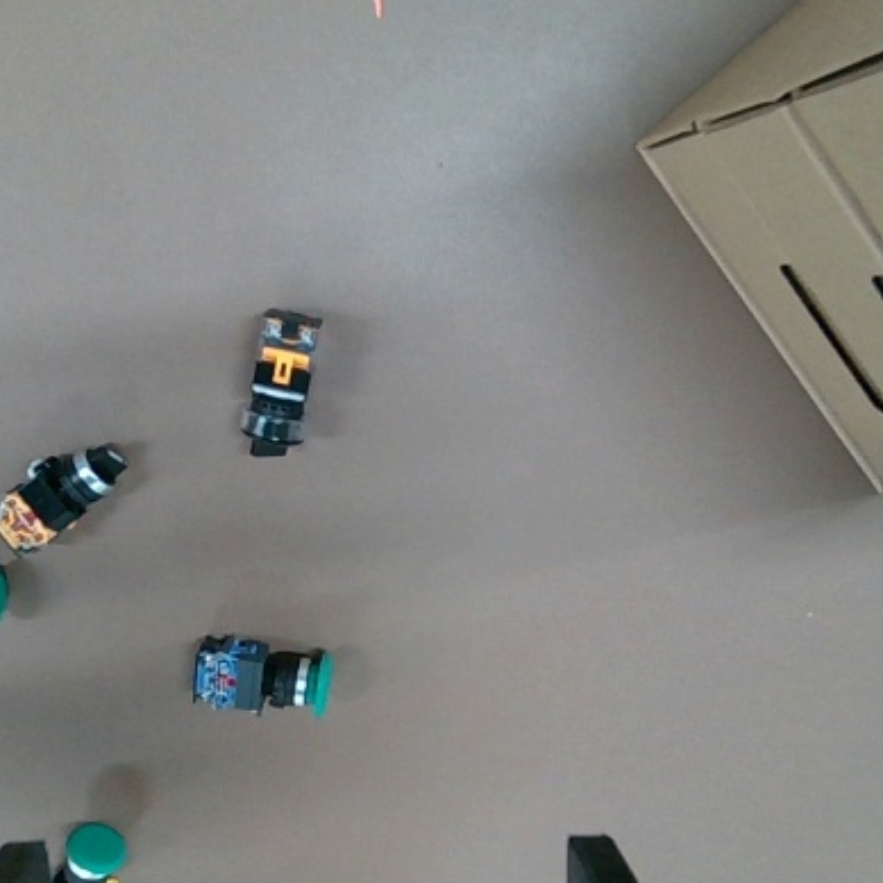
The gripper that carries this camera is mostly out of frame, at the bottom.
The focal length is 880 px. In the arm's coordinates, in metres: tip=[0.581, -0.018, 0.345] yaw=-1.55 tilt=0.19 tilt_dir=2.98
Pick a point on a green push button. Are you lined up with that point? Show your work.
Green push button: at (94, 863)
Going straight down, the gripper lands at: (363, 455)
Gap right in the image ≈ -0.172 m
Gap up in the image ≈ -0.252 m
Image right, in the arm's axes = (cos(yaw), sin(yaw)) = (cos(-1.55), sin(-1.55)) = (0.021, -1.000)
Image up, in the arm's axes = (-sin(yaw), cos(yaw)) = (1.000, 0.021)
Move = gap right × image right + gap up × image up = -0.172 × (0.021, -1.000) + (-0.252) × (1.000, 0.021) = (-0.256, 0.167) m
Goal = tip + move = (0.581, -0.018) + (-0.256, 0.167) = (0.325, 0.149) m
Distance to move = √((-0.256)² + 0.167²) = 0.306 m
Lined up (within 0.02 m)? 0.306 ≥ 0.02, so no
